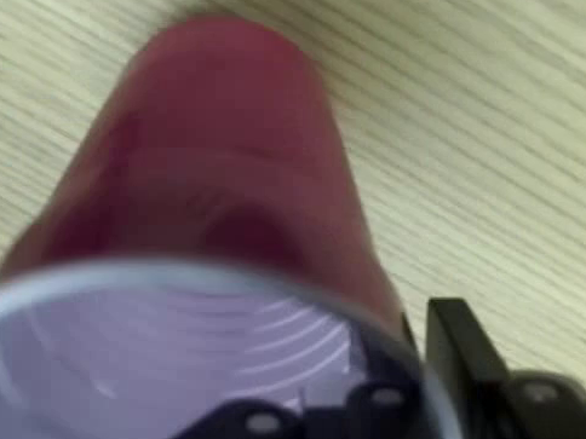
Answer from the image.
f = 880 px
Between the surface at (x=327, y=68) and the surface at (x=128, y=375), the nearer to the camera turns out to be the surface at (x=128, y=375).
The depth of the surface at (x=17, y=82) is 9.6 in.
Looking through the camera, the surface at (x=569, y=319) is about 10.3 in away.
